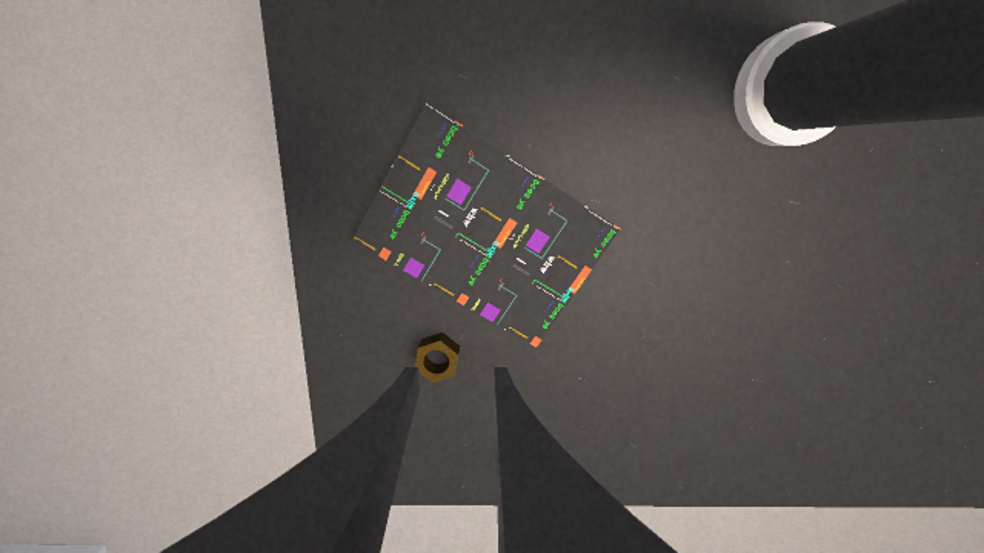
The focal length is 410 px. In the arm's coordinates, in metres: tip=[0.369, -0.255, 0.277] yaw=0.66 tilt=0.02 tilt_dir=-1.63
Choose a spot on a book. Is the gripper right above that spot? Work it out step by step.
Book: at (483, 228)
Going straight down, the gripper lands at: (477, 245)
Error right in the picture ≈ 0.005 m
Error up in the picture ≈ 0.016 m
Picture right, in the arm's axes = (cos(yaw), sin(yaw)) = (cos(0.66), sin(0.66)) = (0.790, 0.613)
Picture up, in the arm's axes = (-sin(yaw), cos(yaw)) = (-0.613, 0.790)
Move = error right * picture right + error up * picture up = 0.005 * (0.790, 0.613) + 0.016 * (-0.613, 0.790) = (-0.006, 0.016) m
New position = tip + move = (0.369, -0.255) + (-0.006, 0.016) = (0.363, -0.239) m
Length of the move = sqrt((-0.006)^2 + 0.016^2) = 0.017 m
Lined up (within 0.02 m)? 0.017 < 0.02, so yes
